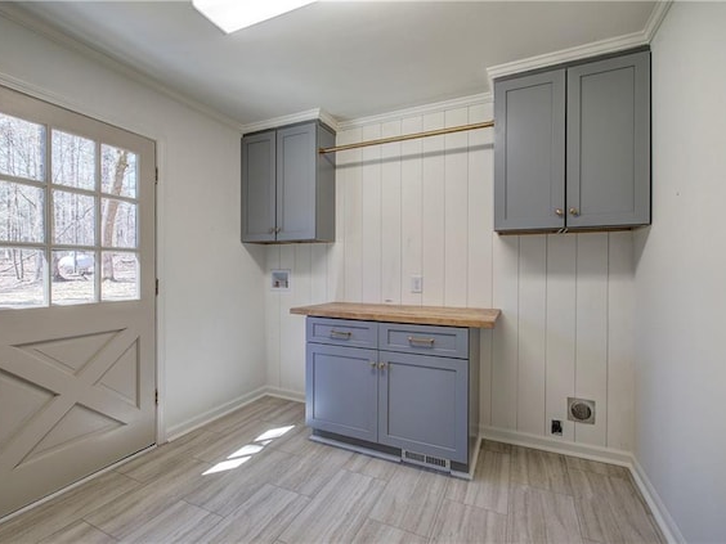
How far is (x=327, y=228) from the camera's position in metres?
2.98

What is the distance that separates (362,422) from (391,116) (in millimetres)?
2306

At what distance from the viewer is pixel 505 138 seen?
2.21m

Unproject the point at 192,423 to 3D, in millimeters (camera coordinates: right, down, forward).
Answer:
(-1285, 1142, 2648)

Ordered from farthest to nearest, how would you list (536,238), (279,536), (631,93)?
(536,238), (631,93), (279,536)

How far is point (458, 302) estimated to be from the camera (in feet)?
8.70

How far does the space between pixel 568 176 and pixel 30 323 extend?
2.96m

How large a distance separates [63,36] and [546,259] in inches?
121

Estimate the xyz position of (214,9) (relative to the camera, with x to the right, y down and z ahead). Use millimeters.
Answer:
(-710, -1250, 1682)

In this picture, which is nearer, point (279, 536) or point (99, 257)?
point (279, 536)

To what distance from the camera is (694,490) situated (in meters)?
1.41

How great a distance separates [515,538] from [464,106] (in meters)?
2.62

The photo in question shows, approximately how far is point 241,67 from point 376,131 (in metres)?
1.15

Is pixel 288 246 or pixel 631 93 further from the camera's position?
pixel 288 246

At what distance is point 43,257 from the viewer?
1786mm

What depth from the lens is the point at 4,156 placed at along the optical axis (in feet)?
5.41

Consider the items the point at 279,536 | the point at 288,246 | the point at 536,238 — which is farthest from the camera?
the point at 288,246

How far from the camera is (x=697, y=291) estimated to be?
1.42 m

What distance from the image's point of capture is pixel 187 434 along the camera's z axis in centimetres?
257

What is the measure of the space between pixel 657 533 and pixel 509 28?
2.52m

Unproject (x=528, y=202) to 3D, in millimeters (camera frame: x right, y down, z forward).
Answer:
(980, -413, 2156)

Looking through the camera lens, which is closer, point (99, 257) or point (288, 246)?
point (99, 257)

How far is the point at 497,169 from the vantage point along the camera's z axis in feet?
7.33
